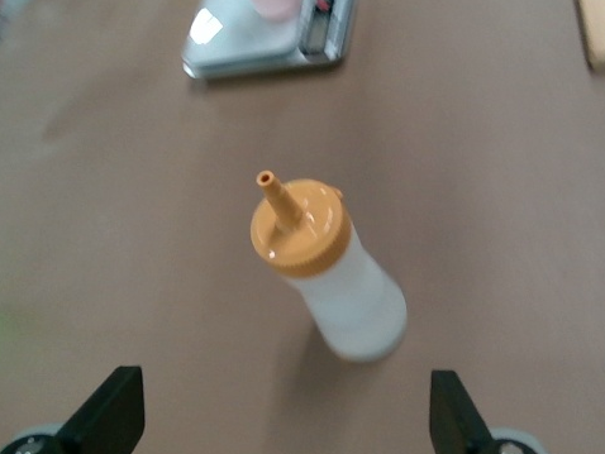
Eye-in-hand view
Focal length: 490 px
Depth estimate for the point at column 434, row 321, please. 0.373m
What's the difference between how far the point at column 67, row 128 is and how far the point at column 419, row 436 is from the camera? 0.309m
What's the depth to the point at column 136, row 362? 0.444m
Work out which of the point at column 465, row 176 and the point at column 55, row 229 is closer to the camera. the point at column 465, row 176
